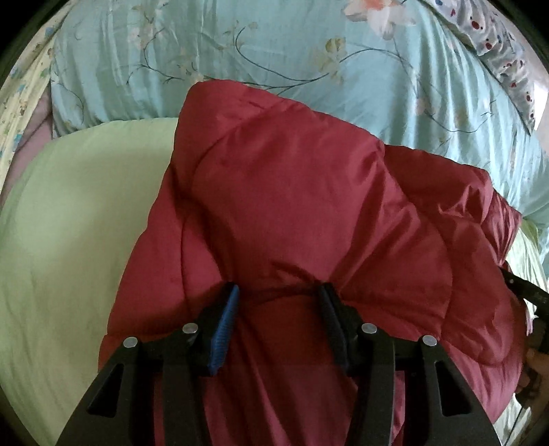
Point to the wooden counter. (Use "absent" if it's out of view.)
absent

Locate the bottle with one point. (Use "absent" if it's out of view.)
absent

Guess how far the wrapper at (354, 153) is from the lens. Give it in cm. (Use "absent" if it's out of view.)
absent

